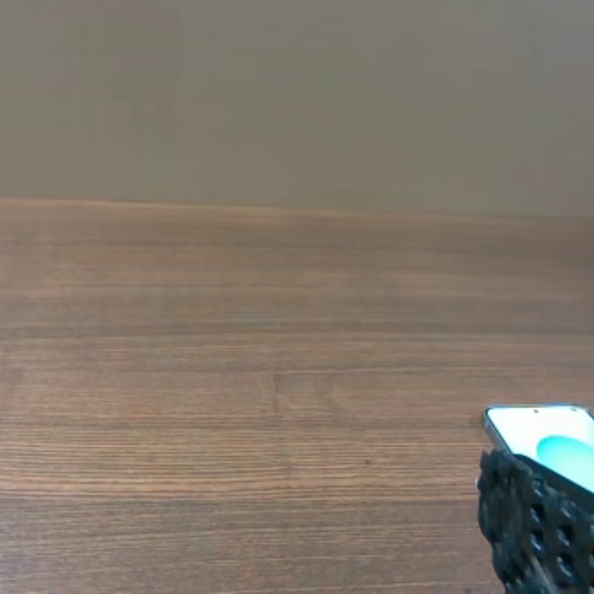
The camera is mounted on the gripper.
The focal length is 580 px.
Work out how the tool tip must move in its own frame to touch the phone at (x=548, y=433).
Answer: 19.6 cm right, 16.4 cm down and 19.7 cm forward
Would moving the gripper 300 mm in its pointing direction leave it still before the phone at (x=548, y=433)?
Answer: no
